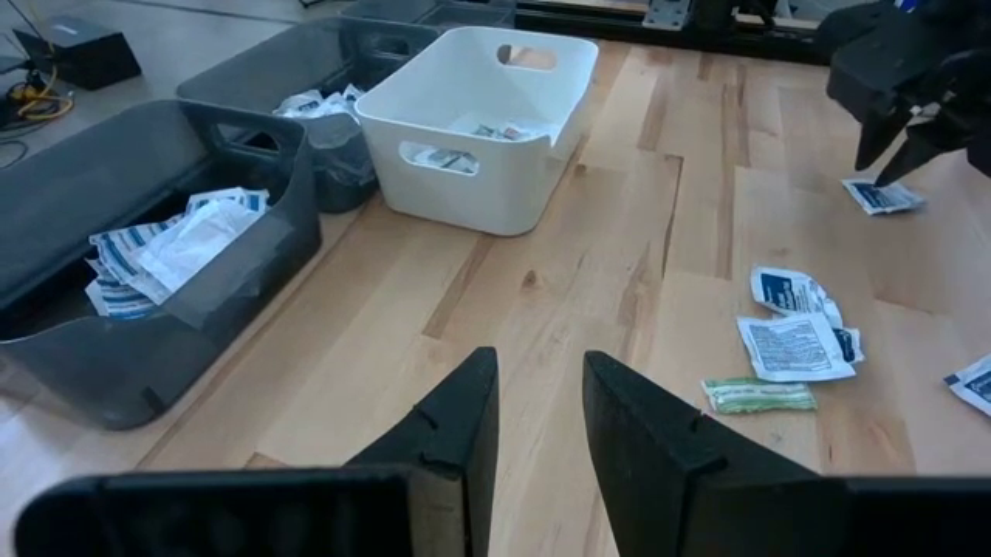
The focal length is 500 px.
Horizontal and vertical move so the jaws point at the dark bin at <115, 178>? Use centimeters. -> left 26.7, then up 0.8
Looking at this frame, how far are the fingertips from the white packet at <793, 347>? Use centimeters. -> 24.0
What's the depth to the dark bin at <115, 178>? Use centimeters. -> 33.0
